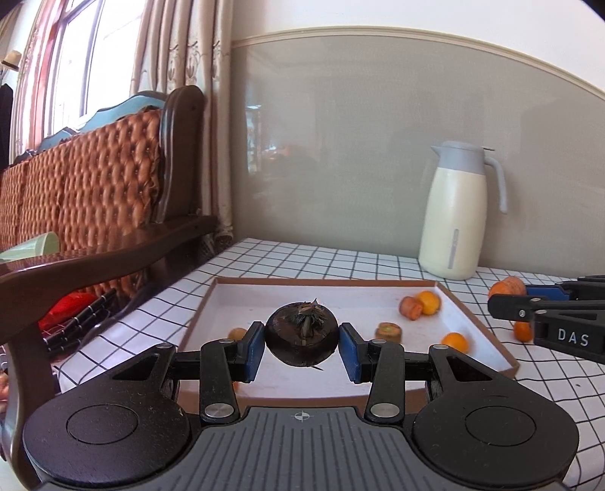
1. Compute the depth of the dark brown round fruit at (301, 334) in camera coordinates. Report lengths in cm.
13.4 centimetres
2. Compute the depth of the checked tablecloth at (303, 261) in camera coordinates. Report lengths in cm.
58.7 centimetres
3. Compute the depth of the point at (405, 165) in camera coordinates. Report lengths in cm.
60.2 centimetres
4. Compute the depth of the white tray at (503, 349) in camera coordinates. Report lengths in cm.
23.8 centimetres
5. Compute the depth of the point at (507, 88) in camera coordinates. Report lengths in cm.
45.3 centimetres
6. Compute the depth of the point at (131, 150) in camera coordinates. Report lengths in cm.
56.7 centimetres
